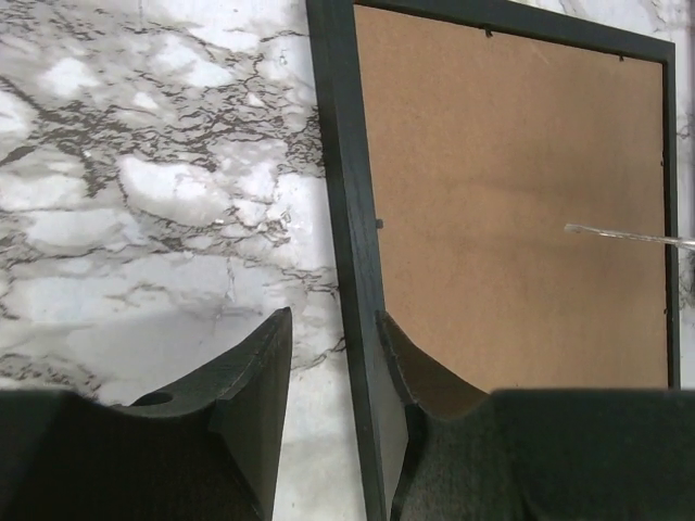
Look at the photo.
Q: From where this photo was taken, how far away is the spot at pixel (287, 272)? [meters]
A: The camera is 0.19 m from the spot at pixel (287, 272).
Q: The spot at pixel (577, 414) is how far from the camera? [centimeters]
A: About 3 cm.
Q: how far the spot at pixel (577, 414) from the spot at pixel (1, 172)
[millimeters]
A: Roughly 166 mm in a straight line.
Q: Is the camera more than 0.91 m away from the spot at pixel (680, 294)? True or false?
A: False.
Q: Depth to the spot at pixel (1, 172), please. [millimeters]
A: 132 mm, roughly.
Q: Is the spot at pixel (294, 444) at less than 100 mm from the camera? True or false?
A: False.
